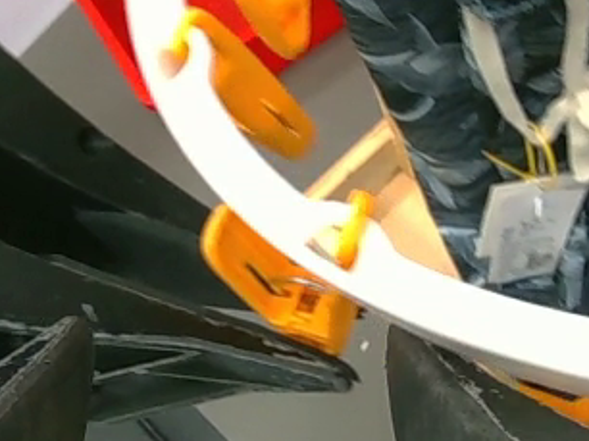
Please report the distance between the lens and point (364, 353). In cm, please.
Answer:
I'd say 55.4 centimeters.
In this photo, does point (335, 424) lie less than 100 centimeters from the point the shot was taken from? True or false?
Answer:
true
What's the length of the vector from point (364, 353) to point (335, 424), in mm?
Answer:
Close to 55 millimeters.
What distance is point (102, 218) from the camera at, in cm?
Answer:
Maybe 17.9 centimeters.
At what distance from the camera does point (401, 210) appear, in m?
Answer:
Maybe 0.588 meters.
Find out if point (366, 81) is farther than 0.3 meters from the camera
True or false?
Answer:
true
